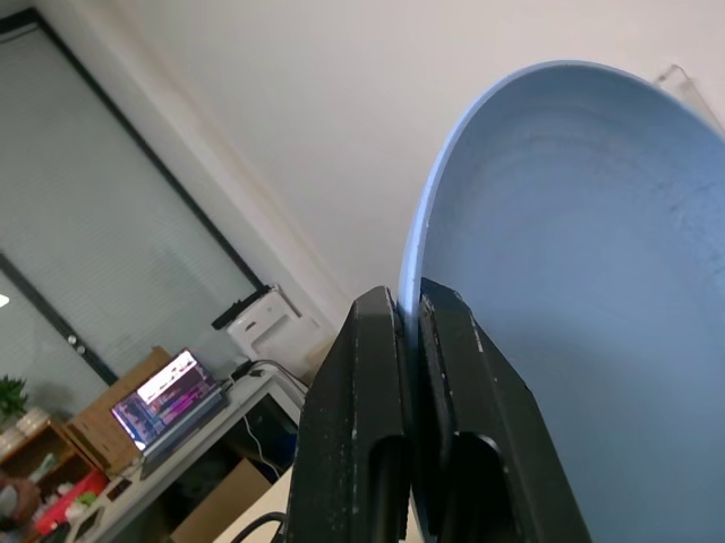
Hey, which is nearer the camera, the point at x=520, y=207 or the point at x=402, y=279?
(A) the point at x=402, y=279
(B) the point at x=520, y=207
(A)

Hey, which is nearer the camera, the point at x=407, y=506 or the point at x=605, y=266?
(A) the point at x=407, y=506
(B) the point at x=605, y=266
(A)

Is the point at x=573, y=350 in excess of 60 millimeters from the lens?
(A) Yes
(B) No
(A)

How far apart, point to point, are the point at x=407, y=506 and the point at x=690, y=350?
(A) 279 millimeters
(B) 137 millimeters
(B)

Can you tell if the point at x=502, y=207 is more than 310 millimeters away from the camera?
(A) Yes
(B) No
(B)

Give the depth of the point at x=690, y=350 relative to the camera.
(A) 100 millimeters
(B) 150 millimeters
(B)

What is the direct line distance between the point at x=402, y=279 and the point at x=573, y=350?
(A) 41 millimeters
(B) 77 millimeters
(B)

